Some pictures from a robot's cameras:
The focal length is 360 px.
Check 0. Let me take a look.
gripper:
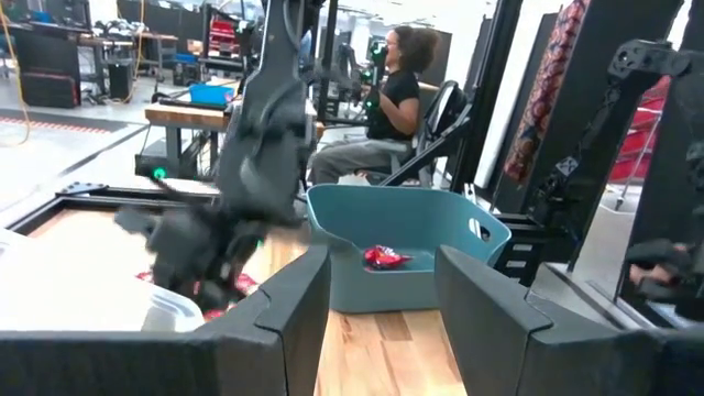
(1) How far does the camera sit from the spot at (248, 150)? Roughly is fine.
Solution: 29 centimeters
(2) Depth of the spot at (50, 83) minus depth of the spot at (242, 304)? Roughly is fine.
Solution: 423 centimeters
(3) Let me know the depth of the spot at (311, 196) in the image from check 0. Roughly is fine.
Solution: 56 centimeters
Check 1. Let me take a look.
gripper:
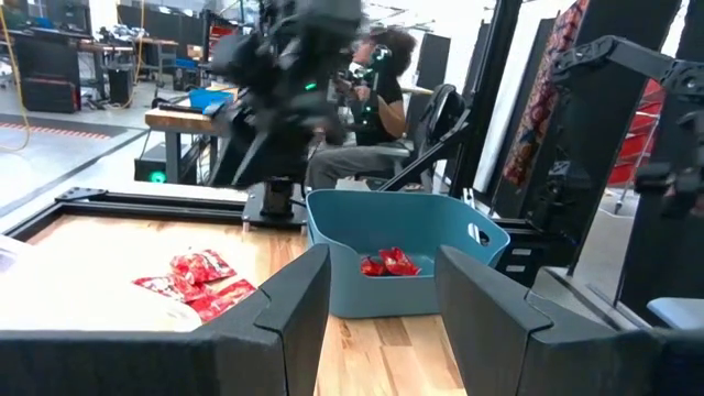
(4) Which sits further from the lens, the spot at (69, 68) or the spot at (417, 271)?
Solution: the spot at (69, 68)
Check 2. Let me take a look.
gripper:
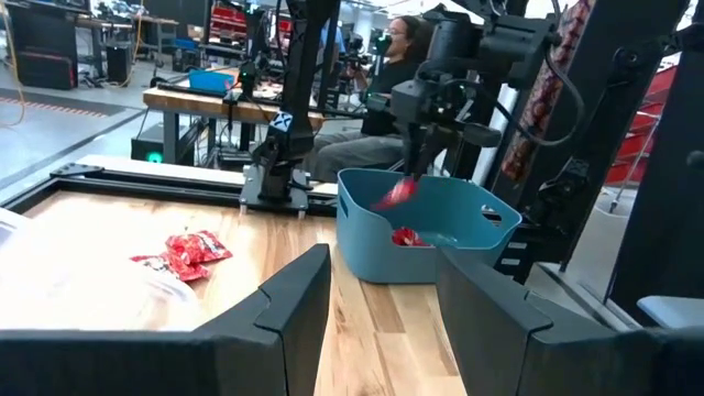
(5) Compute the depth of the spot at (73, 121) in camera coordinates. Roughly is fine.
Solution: 353 centimeters
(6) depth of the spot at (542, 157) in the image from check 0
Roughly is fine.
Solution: 228 centimeters
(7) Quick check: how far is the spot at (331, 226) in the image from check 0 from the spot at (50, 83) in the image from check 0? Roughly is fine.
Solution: 542 centimeters
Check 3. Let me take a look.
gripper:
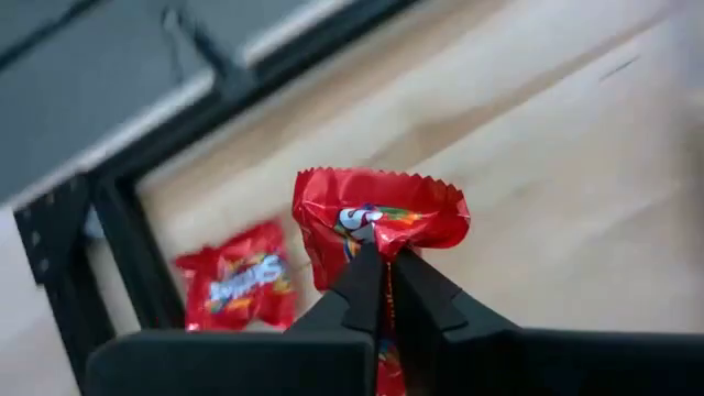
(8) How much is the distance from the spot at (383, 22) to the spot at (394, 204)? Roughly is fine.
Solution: 18 centimeters
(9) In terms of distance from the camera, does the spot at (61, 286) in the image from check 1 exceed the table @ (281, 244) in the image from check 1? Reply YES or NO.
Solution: NO
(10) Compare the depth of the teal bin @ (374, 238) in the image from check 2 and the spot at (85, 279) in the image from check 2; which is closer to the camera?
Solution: the spot at (85, 279) in the image from check 2
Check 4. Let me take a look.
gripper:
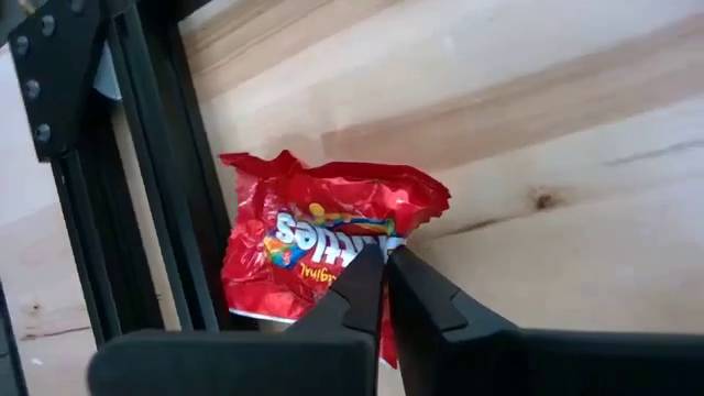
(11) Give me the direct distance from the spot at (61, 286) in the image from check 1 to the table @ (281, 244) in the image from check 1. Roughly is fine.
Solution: 39 centimeters
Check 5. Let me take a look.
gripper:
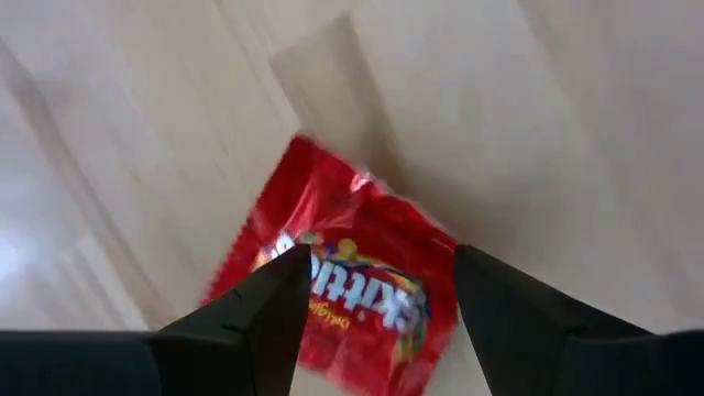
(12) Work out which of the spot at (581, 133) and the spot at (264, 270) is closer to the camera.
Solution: the spot at (264, 270)
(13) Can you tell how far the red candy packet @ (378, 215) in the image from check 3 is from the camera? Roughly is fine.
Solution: 10 centimeters
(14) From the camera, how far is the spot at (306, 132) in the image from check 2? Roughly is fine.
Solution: 64 centimeters
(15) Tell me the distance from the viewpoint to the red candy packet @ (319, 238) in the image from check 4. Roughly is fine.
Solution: 11 centimeters
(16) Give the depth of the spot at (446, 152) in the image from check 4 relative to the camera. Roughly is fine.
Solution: 11 centimeters
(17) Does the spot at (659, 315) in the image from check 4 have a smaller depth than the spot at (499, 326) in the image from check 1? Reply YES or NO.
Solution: NO
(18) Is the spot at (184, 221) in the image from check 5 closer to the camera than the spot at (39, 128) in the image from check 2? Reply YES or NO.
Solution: YES
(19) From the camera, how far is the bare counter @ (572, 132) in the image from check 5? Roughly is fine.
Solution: 12 centimeters
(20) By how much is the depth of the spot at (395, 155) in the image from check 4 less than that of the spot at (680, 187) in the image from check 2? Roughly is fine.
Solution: 161 centimeters
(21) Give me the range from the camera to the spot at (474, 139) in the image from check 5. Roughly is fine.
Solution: 12 centimeters
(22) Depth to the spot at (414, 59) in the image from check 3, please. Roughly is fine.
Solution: 23 centimeters
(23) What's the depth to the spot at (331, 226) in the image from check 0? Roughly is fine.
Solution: 59 centimeters
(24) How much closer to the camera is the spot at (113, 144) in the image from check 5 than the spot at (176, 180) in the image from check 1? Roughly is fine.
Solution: 159 centimeters
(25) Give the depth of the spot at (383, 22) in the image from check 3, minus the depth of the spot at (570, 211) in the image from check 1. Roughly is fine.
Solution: -56 centimeters
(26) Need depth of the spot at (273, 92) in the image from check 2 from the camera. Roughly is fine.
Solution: 188 centimeters
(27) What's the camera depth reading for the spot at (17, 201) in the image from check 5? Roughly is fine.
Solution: 14 centimeters
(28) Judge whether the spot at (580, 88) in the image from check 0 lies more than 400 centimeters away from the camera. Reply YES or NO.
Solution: NO
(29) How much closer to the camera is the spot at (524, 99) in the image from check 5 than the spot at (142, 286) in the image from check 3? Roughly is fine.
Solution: 11 centimeters
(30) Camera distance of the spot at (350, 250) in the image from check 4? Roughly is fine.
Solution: 11 centimeters
